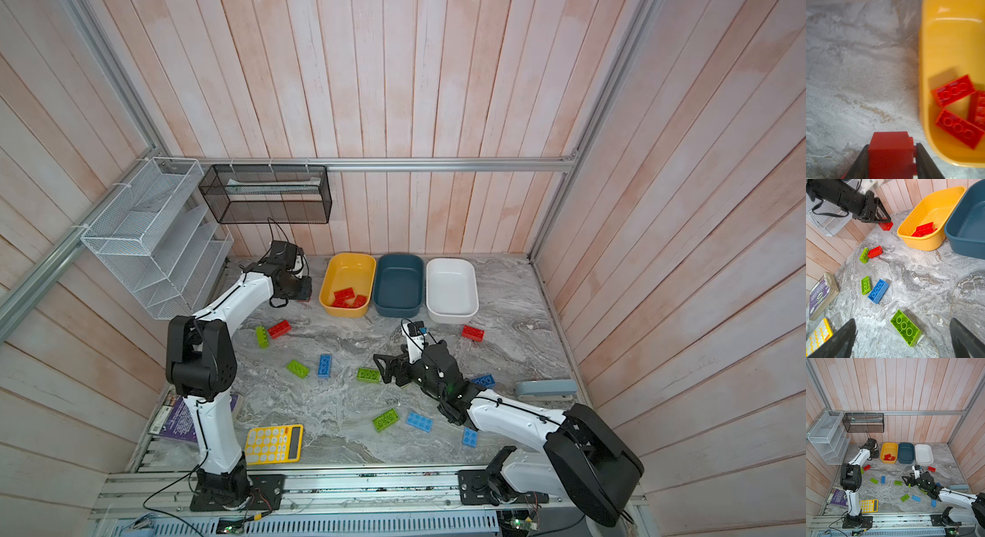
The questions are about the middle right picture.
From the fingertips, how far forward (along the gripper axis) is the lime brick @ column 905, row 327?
Around 0.076 m forward.
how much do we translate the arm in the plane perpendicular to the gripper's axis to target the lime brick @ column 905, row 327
Shift it 0.003 m right and 0.117 m down.
